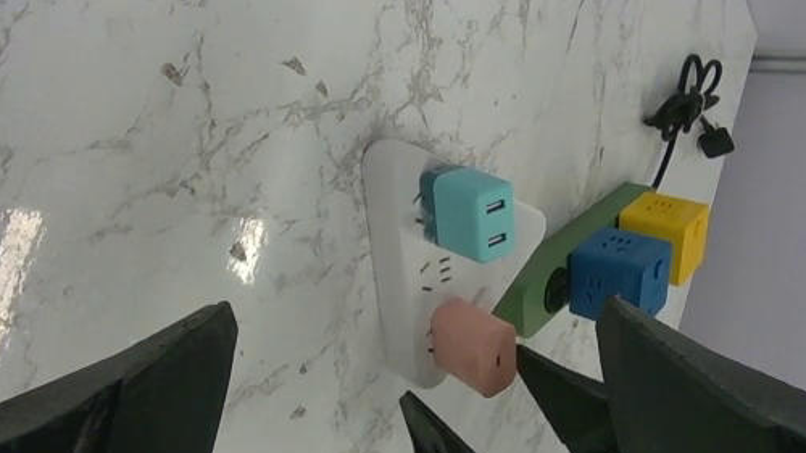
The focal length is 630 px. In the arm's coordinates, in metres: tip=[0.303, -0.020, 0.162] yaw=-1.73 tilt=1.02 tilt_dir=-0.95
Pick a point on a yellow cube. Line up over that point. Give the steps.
Yellow cube: pixel (677, 221)
Where the gripper would land: (121, 220)
Gap right in the picture ≈ 0.428 m
Gap up in the picture ≈ -0.064 m
Picture right, in the arm's axes = (cos(yaw), sin(yaw)) = (cos(-1.73), sin(-1.73)) = (-0.159, -0.987)
Picture up, in the arm's axes = (-sin(yaw), cos(yaw)) = (0.987, -0.159)
Move = gap right * picture right + gap up * picture up = 0.428 * (-0.159, -0.987) + (-0.064) * (0.987, -0.159) = (-0.131, -0.412) m
Goal = tip + move = (0.303, -0.020) + (-0.131, -0.412) = (0.172, -0.432) m
Length of the move = sqrt((-0.131)^2 + (-0.412)^2) = 0.432 m
Lined up to begin with (within 0.02 m)? 0.432 >= 0.02, so no
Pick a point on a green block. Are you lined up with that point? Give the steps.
Green block: pixel (524, 307)
Where the gripper would land: (121, 220)
Gap right in the picture ≈ 0.273 m
Gap up in the picture ≈ -0.109 m
Picture right, in the arm's axes = (cos(yaw), sin(yaw)) = (cos(-1.73), sin(-1.73)) = (-0.159, -0.987)
Picture up, in the arm's axes = (-sin(yaw), cos(yaw)) = (0.987, -0.159)
Move = gap right * picture right + gap up * picture up = 0.273 * (-0.159, -0.987) + (-0.109) * (0.987, -0.159) = (-0.151, -0.252) m
Goal = tip + move = (0.303, -0.020) + (-0.151, -0.252) = (0.152, -0.272) m
Length of the move = sqrt((-0.151)^2 + (-0.252)^2) = 0.294 m
Lined up (within 0.02 m)? 0.294 >= 0.02, so no
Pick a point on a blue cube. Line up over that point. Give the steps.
Blue cube: pixel (624, 263)
Where the gripper would land: (121, 220)
Gap right in the picture ≈ 0.333 m
Gap up in the picture ≈ -0.080 m
Picture right, in the arm's axes = (cos(yaw), sin(yaw)) = (cos(-1.73), sin(-1.73)) = (-0.159, -0.987)
Picture up, in the arm's axes = (-sin(yaw), cos(yaw)) = (0.987, -0.159)
Move = gap right * picture right + gap up * picture up = 0.333 * (-0.159, -0.987) + (-0.080) * (0.987, -0.159) = (-0.132, -0.316) m
Goal = tip + move = (0.303, -0.020) + (-0.132, -0.316) = (0.171, -0.336) m
Length of the move = sqrt((-0.132)^2 + (-0.316)^2) = 0.342 m
Lined up to begin with (within 0.02 m)? 0.342 >= 0.02, so no
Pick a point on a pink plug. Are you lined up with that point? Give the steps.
Pink plug: pixel (473, 342)
Where the gripper would land: (121, 220)
Gap right in the picture ≈ 0.155 m
Gap up in the picture ≈ -0.086 m
Picture right, in the arm's axes = (cos(yaw), sin(yaw)) = (cos(-1.73), sin(-1.73)) = (-0.159, -0.987)
Picture up, in the arm's axes = (-sin(yaw), cos(yaw)) = (0.987, -0.159)
Move = gap right * picture right + gap up * picture up = 0.155 * (-0.159, -0.987) + (-0.086) * (0.987, -0.159) = (-0.110, -0.139) m
Goal = tip + move = (0.303, -0.020) + (-0.110, -0.139) = (0.193, -0.159) m
Length of the move = sqrt((-0.110)^2 + (-0.139)^2) = 0.177 m
Lined up (within 0.02 m)? 0.177 >= 0.02, so no
